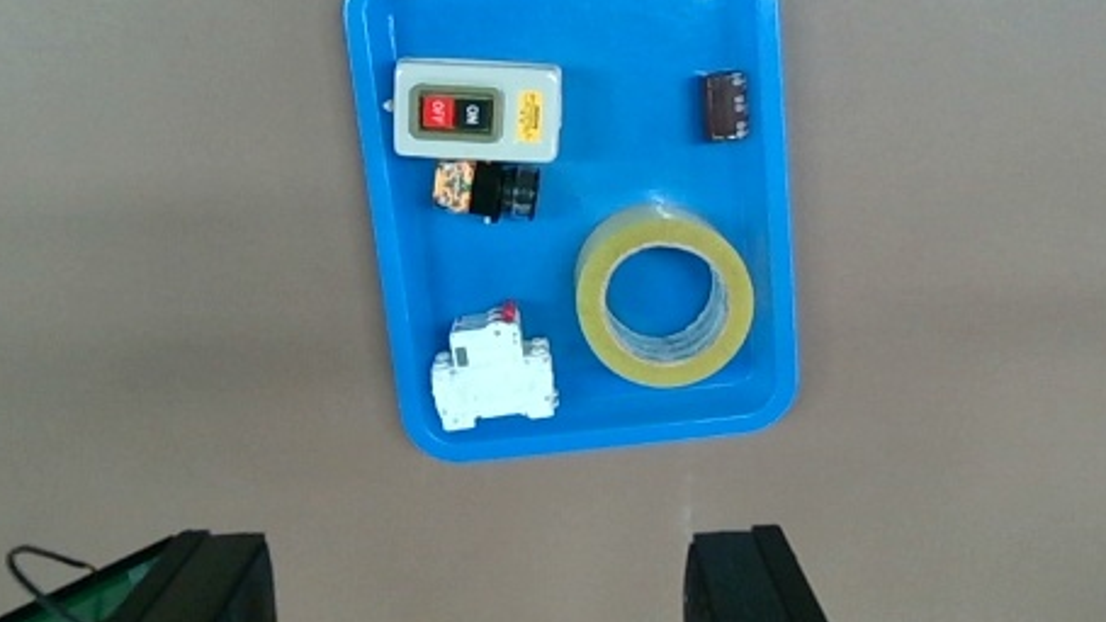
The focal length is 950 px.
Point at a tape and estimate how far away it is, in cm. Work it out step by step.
Location: (686, 358)
Endpoints: (594, 231), (725, 361)
Apparent size = √((725 − 594)² + (361 − 231)²) = 185 px
True size ≈ 11.7 cm
Depth = focal length × true size / apparent size = 950 × 11.7 / 185 = 60.1 cm
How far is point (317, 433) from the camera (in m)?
0.659
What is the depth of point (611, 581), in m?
0.686
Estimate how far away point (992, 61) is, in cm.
60.8
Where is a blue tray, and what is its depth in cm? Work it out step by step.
Location: (638, 8)
Endpoints: (372, 213), (788, 169)
Apparent size = √((788 − 372)² + (213 − 169)²) = 418 px
True size ≈ 26.3 cm
Depth = focal length × true size / apparent size = 950 × 26.3 / 418 = 59.8 cm
